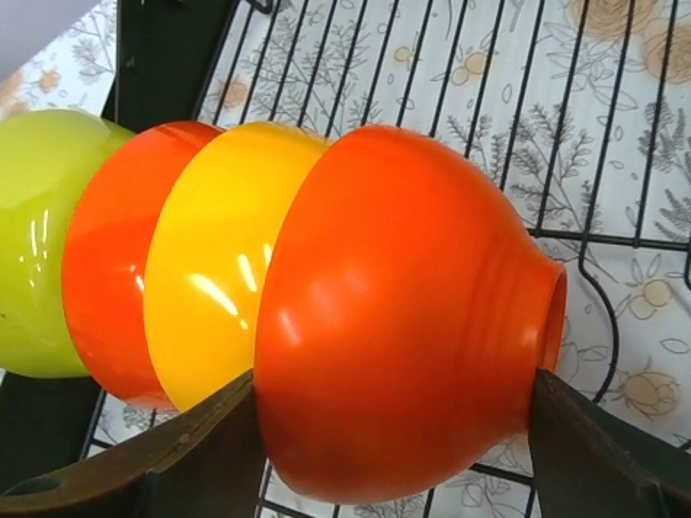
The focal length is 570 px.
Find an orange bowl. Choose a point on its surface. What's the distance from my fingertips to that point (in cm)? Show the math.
Where the fingertips would meet: at (399, 382), depth: about 14.9 cm
Orange bowl: at (115, 218), depth: about 17.0 cm
Forward = object depth - fingertip depth = 17.0 - 14.9 = 2.1 cm
Right of the fingertips: about -8.5 cm
Down from the fingertips: about -4.6 cm
Distance = sqrt(forward^2 + right^2 + down^2) = sqrt(2.1^2 + (-8.5)^2 + (-4.6)^2) = 9.9 cm
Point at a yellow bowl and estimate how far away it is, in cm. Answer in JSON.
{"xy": [224, 208], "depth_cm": 15.8}
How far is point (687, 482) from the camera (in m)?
0.08
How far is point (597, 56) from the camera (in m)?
0.25
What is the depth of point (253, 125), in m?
0.18
